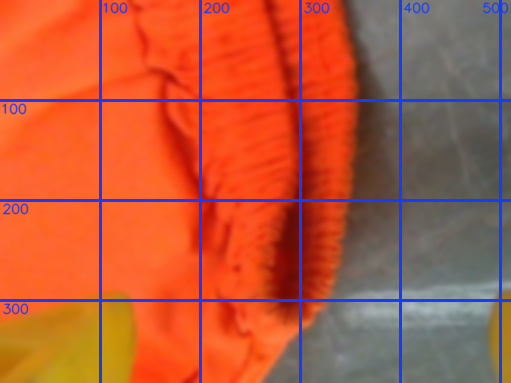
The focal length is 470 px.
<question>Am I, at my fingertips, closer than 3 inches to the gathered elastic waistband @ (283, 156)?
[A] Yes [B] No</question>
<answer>A</answer>
